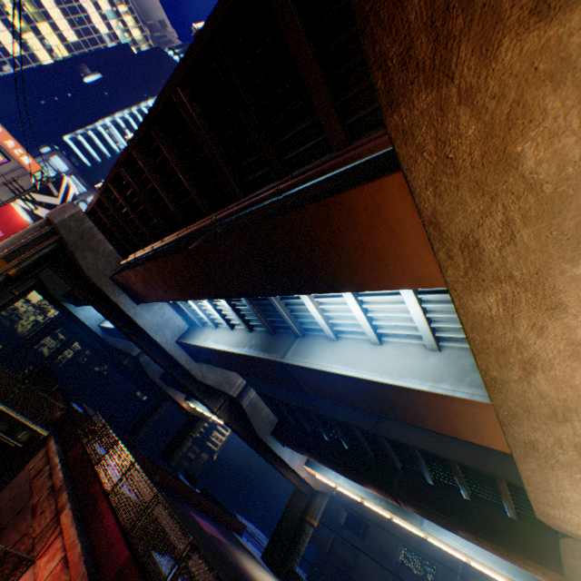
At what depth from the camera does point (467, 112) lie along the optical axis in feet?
7.99

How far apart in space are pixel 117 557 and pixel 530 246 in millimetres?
11629

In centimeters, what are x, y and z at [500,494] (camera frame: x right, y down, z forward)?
(877, 850, 1212)

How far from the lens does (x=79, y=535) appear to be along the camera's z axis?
8859mm

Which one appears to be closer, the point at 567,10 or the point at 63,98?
the point at 567,10

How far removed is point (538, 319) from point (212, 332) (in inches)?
606

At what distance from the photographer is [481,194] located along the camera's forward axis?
2801 millimetres

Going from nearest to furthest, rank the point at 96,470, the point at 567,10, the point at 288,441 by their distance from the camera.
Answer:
the point at 567,10 → the point at 96,470 → the point at 288,441

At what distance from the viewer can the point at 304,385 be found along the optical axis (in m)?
11.7

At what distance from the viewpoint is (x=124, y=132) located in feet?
177

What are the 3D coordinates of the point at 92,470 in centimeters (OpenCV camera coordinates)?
(-810, 736, 1187)

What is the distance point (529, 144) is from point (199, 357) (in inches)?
744

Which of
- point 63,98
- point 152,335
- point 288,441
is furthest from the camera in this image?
point 63,98

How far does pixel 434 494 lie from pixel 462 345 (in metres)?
11.9

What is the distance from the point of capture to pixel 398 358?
8391 mm

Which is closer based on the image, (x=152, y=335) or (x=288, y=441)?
(x=152, y=335)

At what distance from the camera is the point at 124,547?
26.4ft

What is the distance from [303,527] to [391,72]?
3372cm

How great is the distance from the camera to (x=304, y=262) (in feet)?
20.8

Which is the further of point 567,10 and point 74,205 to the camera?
point 74,205

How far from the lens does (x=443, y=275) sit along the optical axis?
144 inches

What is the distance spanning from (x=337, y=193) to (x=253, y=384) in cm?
2165

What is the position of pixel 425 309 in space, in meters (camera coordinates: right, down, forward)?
(3.50, 0.48, 7.54)
